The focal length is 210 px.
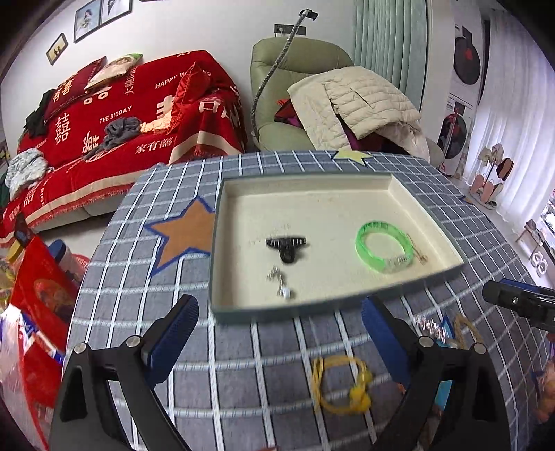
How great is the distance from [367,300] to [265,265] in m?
0.137

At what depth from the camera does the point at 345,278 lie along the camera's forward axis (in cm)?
21.4

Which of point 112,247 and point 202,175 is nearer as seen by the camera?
point 112,247

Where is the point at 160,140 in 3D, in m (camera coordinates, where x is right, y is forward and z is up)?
(-0.582, 0.849, 0.472)

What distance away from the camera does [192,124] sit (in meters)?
0.755

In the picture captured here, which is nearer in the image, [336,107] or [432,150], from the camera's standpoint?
[336,107]

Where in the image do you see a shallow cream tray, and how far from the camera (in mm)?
(305, 186), 327 mm

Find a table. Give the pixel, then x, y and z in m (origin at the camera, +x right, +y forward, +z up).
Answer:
[451, 194], at (0.393, 0.367, 0.098)

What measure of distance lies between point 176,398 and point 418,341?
0.585 ft

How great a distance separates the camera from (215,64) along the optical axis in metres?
1.107

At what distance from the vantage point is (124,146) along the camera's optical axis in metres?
0.836

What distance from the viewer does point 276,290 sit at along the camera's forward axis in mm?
205

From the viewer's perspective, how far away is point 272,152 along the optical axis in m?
0.449

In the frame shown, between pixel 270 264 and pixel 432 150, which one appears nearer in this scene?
pixel 270 264

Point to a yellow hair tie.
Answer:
(342,385)

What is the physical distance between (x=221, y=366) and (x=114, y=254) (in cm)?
21.4

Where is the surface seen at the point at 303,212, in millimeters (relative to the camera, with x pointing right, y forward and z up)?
(33, 293, 34)

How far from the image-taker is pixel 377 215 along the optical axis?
296 mm

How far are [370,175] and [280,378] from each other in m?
0.324

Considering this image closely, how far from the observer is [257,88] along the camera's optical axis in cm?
98.4
